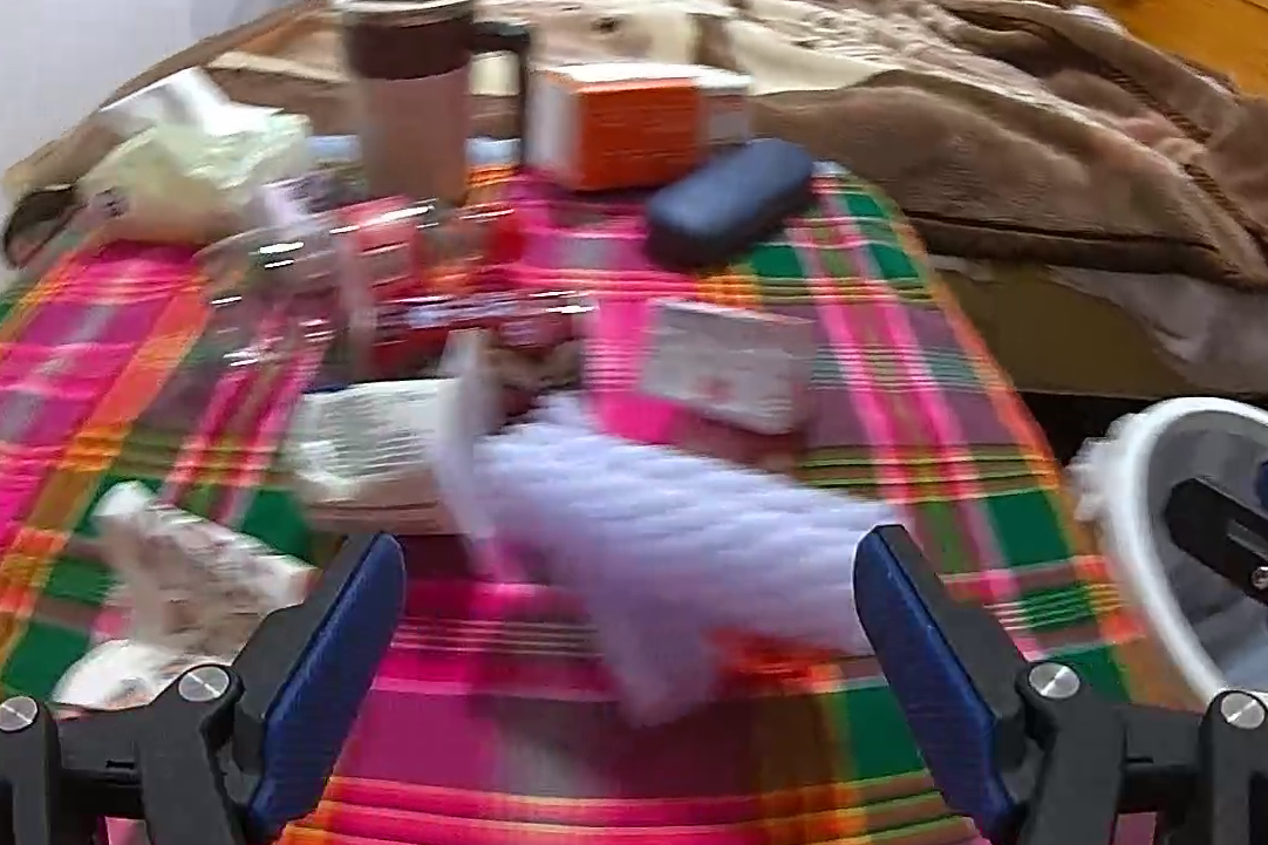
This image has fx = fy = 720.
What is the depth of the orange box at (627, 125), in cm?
45.7
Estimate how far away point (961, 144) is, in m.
0.662
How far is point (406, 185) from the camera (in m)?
0.407
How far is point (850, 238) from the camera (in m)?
0.419
